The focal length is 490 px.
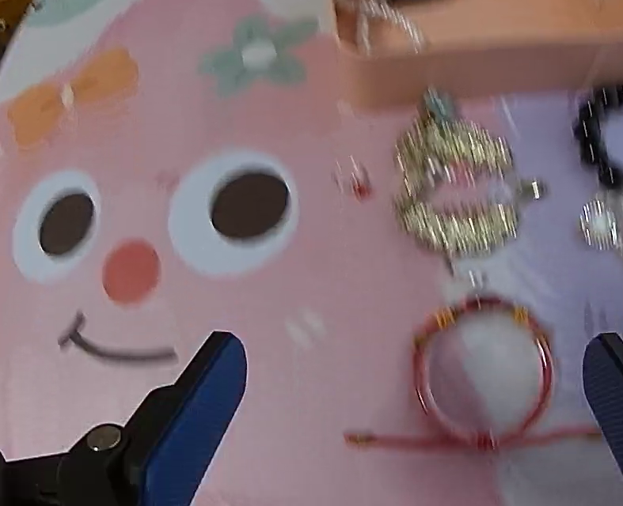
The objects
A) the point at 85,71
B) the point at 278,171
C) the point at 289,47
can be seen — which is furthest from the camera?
the point at 85,71

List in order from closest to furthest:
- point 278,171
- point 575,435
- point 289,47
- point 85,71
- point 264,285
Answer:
point 575,435
point 264,285
point 278,171
point 289,47
point 85,71

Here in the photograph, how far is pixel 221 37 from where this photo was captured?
29.7cm

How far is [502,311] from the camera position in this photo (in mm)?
204

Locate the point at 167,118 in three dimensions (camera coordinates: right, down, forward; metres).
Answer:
(-0.088, -0.077, 0.276)

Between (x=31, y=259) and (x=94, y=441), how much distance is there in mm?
217

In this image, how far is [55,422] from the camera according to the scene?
215mm

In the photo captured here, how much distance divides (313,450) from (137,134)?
7.89 inches

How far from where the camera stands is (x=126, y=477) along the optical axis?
0.073 metres

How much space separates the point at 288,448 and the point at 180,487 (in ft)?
0.402

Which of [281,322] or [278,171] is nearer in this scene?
[281,322]

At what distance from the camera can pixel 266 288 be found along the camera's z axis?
0.226 metres

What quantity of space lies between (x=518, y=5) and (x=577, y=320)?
0.704 ft

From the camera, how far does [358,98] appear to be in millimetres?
247

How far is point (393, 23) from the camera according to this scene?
10.72 inches

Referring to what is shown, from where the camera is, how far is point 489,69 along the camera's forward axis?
224mm

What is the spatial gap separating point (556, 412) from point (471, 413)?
1.50 inches

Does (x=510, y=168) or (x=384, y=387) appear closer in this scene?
(x=384, y=387)

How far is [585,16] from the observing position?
26.0cm

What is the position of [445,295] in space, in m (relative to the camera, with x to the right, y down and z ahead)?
(0.059, 0.019, 0.212)

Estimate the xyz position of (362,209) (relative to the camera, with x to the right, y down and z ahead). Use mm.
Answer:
(24, -21, 234)

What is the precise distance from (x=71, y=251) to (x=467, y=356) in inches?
8.35
